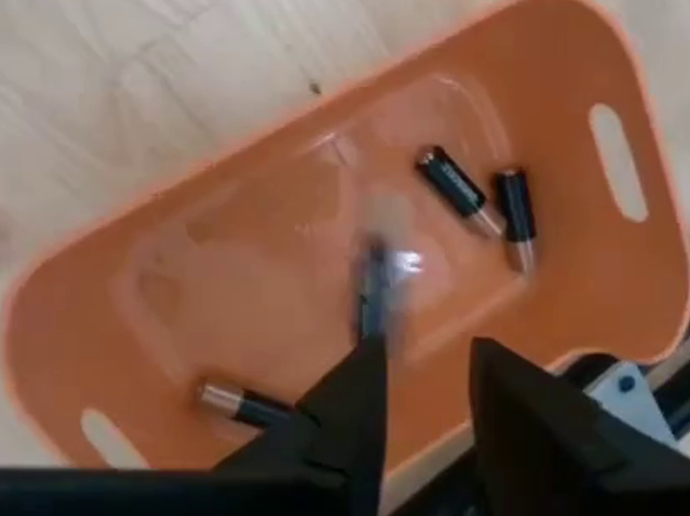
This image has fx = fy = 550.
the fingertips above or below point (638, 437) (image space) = above
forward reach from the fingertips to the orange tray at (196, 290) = 0.112 m
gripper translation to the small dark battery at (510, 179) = right by 0.047 m; up by 0.004 m; forward by 0.144 m
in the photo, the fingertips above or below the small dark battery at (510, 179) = below
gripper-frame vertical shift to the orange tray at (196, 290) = down by 0.035 m
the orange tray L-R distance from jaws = left by 0.085 m
